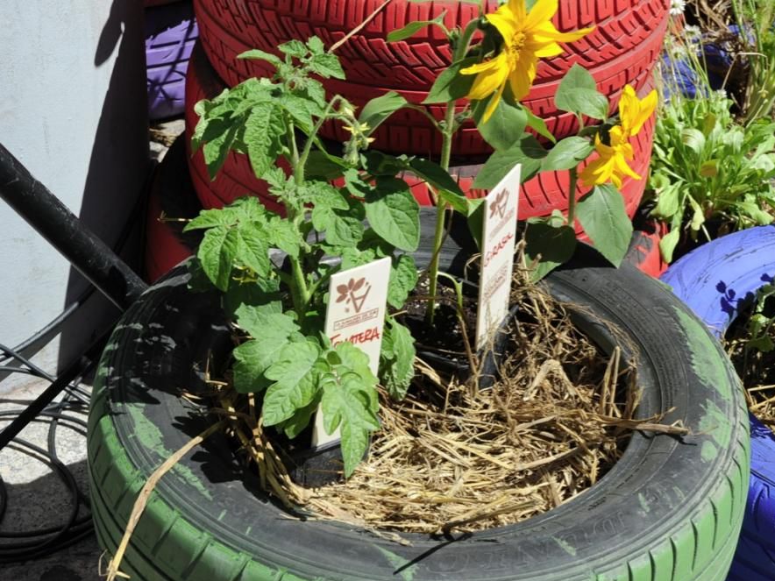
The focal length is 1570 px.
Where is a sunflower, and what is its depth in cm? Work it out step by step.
Pixel: (620, 141)
Opposite edges: (593, 186), (652, 89)
Size in pixels = √((652 - 593)² + (186 - 89)²) = 114 px
Actual size ≈ 10.9 cm
Depth = focal length · actual size / size in pixels = 1570 · 10.9 / 114 = 150.1 cm
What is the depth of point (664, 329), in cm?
159.9
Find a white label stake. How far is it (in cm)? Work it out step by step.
Pixel: (355, 318)
Opposite edges: (322, 444), (371, 262)
Size in pixels = √((371 - 322)² + (444 - 262)²) = 188 px
Actual size ≈ 16.8 cm
Depth = focal length · actual size / size in pixels = 1570 · 16.8 / 188 = 140.3 cm
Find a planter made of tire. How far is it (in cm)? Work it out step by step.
Pixel: (248, 183)
Opposite edges: (188, 141), (644, 187)
Size in pixels = √((644 - 188)² + (187 - 141)²) = 458 px
Actual size ≈ 54.4 cm
Depth = focal length · actual size / size in pixels = 1570 · 54.4 / 458 = 186.5 cm
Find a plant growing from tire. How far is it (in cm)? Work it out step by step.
Pixel: (305, 244)
Opposite edges: (280, 48), (347, 472)
Size in pixels = √((347 - 280)² + (472 - 48)²) = 429 px
Actual size ≈ 38.0 cm
Depth = focal length · actual size / size in pixels = 1570 · 38.0 / 429 = 139.1 cm
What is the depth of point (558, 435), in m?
1.576
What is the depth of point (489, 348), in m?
1.606
